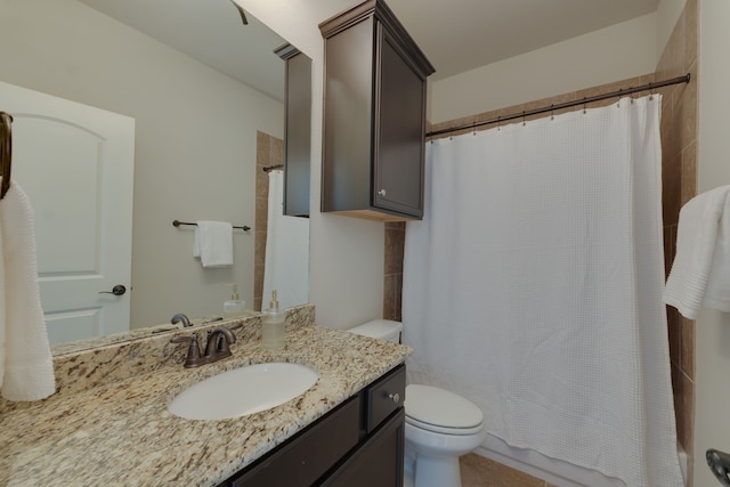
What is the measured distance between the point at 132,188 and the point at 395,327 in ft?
4.41

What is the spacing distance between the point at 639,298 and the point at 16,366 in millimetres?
1998

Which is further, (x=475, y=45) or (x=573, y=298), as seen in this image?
(x=475, y=45)

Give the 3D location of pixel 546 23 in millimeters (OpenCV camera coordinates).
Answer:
(1106, -1338, 1738)

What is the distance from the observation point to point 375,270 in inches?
71.0

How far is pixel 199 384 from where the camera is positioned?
2.61 ft

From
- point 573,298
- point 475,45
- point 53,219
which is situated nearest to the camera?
point 53,219

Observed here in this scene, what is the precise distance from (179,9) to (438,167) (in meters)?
1.40

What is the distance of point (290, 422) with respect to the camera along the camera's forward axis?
0.59 meters

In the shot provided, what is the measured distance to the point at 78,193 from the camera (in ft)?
2.36

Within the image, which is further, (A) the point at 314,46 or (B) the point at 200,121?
(A) the point at 314,46

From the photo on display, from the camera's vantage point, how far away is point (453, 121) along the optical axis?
2320mm

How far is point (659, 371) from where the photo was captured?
1232 mm

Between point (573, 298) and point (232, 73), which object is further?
point (573, 298)

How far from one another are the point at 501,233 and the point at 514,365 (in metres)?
0.71

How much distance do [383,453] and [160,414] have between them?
66 cm

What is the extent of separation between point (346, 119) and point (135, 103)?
0.75 meters

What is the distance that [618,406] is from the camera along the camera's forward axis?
50.1 inches

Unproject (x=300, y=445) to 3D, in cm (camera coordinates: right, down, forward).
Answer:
(-14, 44, 62)

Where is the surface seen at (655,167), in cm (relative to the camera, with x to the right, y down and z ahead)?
(128, -34, 126)

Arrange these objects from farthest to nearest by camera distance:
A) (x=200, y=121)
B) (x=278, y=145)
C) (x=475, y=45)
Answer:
(x=475, y=45)
(x=278, y=145)
(x=200, y=121)

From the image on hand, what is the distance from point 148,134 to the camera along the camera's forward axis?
0.86m

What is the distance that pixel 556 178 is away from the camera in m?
1.45
